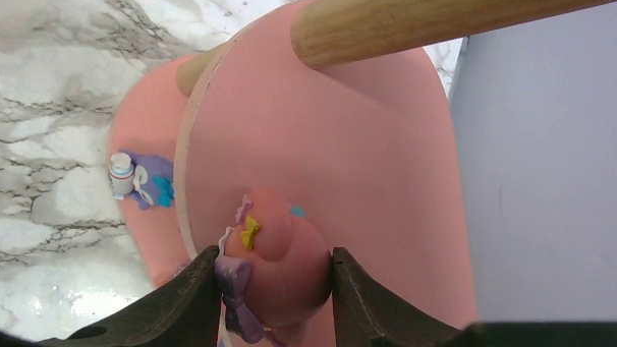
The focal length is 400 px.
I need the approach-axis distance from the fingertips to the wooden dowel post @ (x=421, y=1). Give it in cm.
4.8 cm
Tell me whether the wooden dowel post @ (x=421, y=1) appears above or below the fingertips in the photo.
above
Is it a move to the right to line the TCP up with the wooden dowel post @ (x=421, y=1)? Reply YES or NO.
YES
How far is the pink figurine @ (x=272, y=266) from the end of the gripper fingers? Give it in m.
0.015 m
